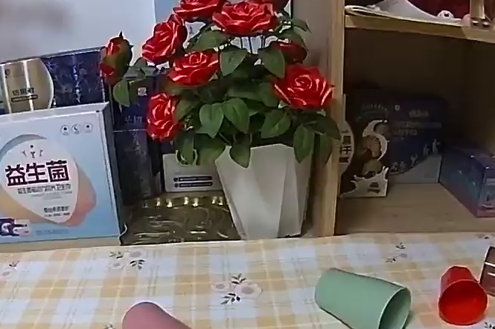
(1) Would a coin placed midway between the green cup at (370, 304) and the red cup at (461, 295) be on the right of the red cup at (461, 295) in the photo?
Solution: no
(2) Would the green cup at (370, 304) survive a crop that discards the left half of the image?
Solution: yes
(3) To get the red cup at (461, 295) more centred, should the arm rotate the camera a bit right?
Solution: yes
